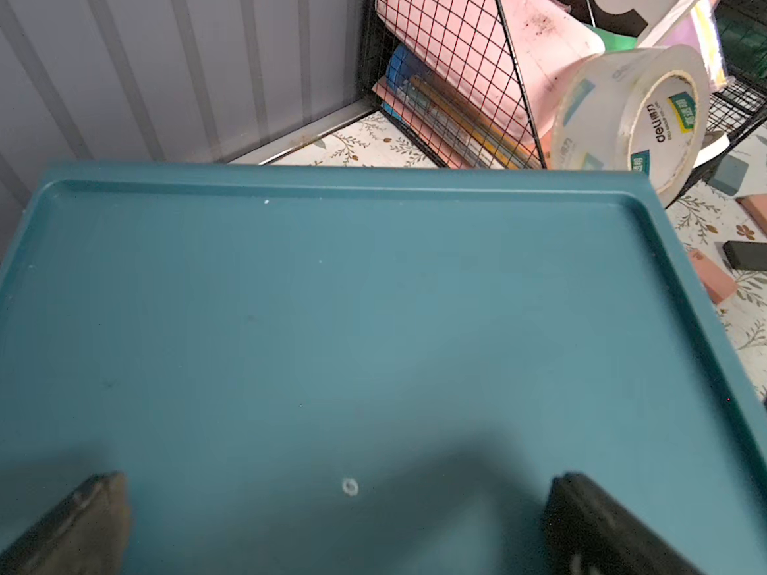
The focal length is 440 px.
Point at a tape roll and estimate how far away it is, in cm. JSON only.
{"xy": [632, 112], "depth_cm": 28.9}
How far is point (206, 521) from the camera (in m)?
0.097
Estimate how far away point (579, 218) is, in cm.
14.2
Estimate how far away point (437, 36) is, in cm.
39.3
